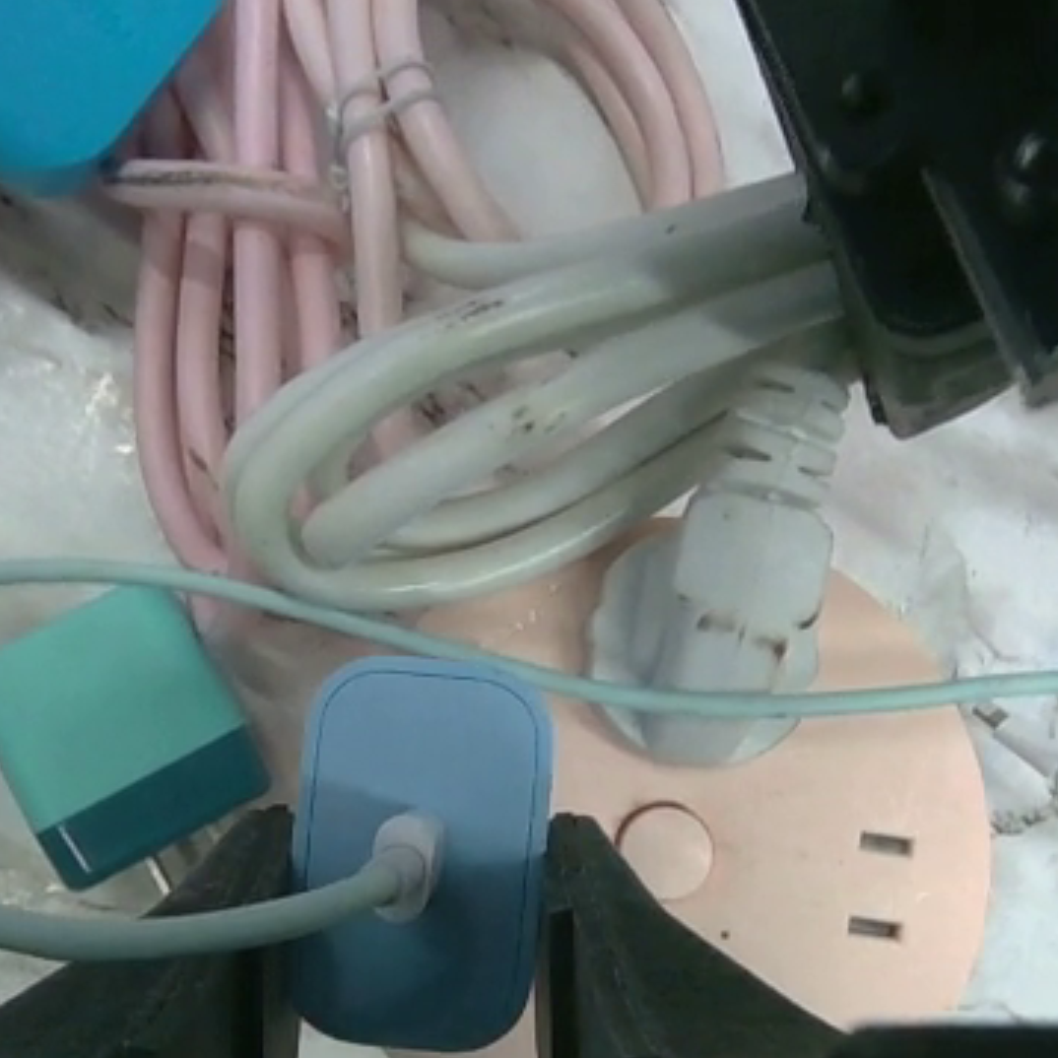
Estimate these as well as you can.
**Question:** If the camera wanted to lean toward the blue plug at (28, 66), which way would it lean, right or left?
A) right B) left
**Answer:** B) left

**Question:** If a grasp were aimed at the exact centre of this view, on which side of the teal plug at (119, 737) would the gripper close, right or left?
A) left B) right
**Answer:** B) right

